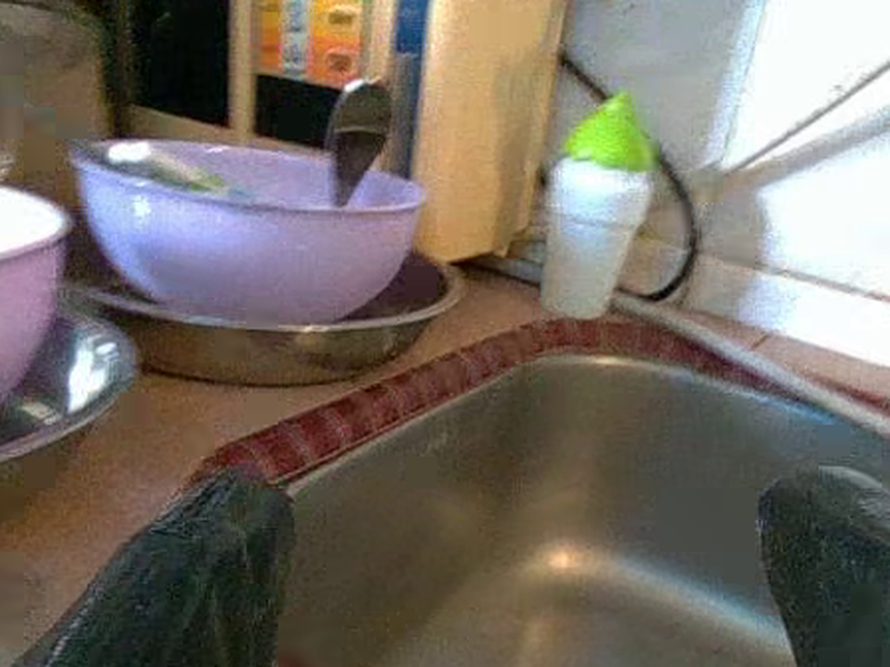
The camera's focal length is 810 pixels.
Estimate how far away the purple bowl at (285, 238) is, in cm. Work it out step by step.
Actual size ~ 12.6 cm
Edge pixels: (85, 214), (406, 254)
Size in pixels = sqrt((406 - 85)**2 + (254 - 214)**2) = 323 px
Distance = focal length * actual size / size in pixels = 810 * 12.6 / 323 = 31.6 cm
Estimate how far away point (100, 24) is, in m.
0.414
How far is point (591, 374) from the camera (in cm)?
43.5
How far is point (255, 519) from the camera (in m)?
0.086
